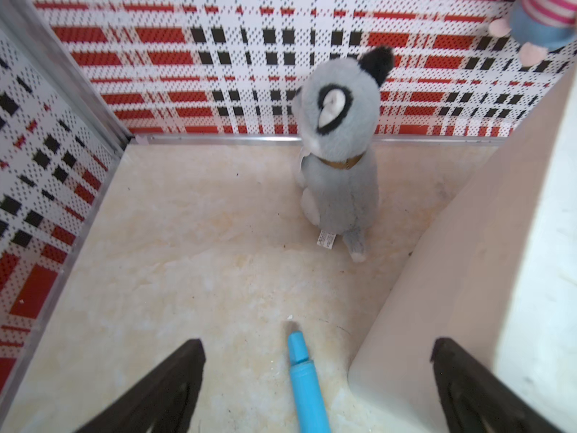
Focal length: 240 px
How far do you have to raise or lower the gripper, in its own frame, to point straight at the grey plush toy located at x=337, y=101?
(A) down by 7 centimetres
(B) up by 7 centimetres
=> (B)
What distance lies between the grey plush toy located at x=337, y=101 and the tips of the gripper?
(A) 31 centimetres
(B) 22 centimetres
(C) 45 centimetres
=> (B)
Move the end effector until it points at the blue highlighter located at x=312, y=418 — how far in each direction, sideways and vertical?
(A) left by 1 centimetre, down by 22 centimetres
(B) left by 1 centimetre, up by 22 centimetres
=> (A)
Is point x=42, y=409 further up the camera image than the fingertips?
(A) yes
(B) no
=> (B)
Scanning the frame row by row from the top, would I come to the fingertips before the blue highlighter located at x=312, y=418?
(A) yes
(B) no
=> (A)
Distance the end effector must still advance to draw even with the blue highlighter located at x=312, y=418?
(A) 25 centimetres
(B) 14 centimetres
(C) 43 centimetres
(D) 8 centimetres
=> (D)
